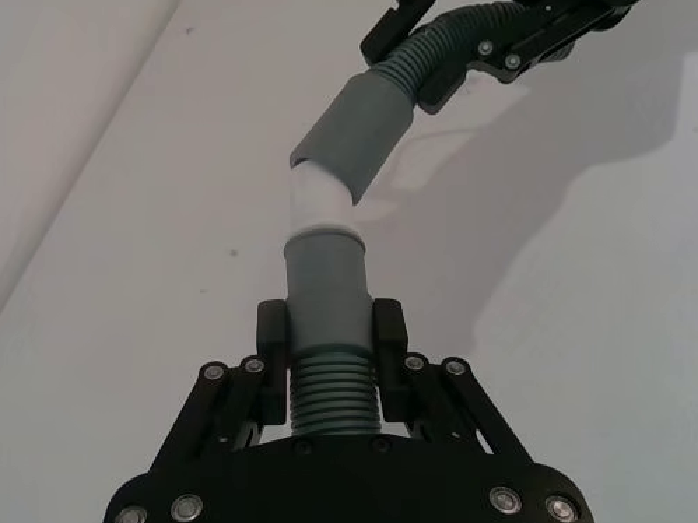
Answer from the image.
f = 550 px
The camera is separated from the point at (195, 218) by 321mm.
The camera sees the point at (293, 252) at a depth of 158mm.
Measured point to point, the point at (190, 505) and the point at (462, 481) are 49mm apart.
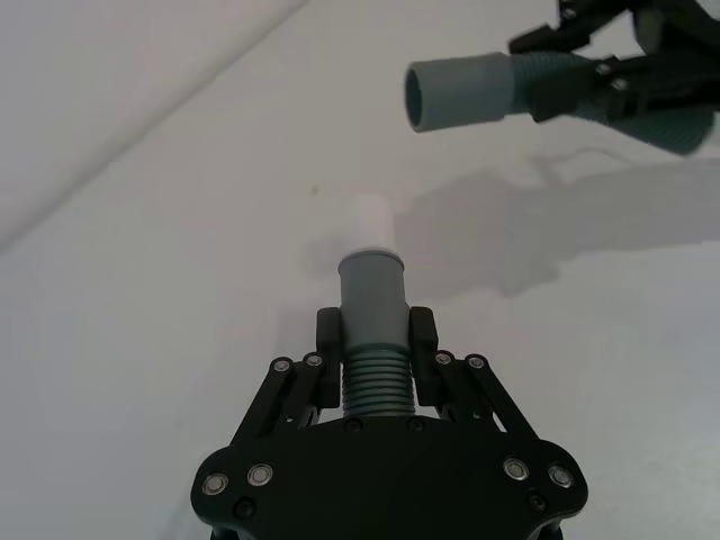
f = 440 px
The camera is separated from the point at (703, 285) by 217mm.
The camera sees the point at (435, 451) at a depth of 88mm.
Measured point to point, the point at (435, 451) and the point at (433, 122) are 111mm apart.
